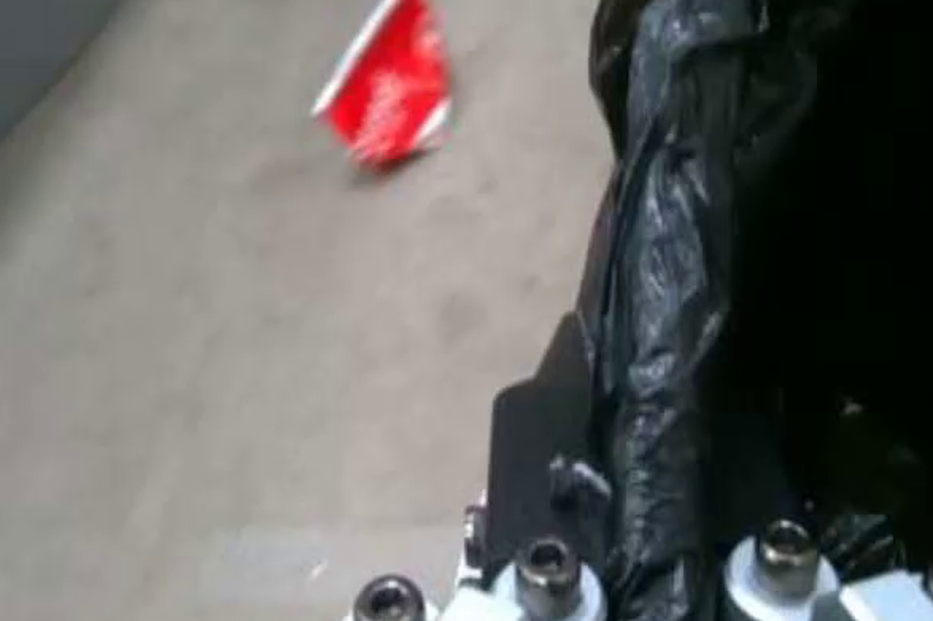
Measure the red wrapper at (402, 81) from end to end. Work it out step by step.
True size ~ 13.8 cm
Edge pixels: (353, 153), (438, 30)
Apparent size = sqrt((438 - 353)**2 + (153 - 30)**2) = 150 px
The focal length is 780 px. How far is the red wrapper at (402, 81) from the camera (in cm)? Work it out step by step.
Distance from the camera = focal length * true size / apparent size = 780 * 13.8 / 150 = 71.8 cm
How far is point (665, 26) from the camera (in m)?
0.125
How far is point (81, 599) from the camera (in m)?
0.517
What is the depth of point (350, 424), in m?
0.561
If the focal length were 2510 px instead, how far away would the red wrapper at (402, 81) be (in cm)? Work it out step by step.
Distance from the camera = focal length * true size / apparent size = 2510 * 13.8 / 150 = 230.9 cm
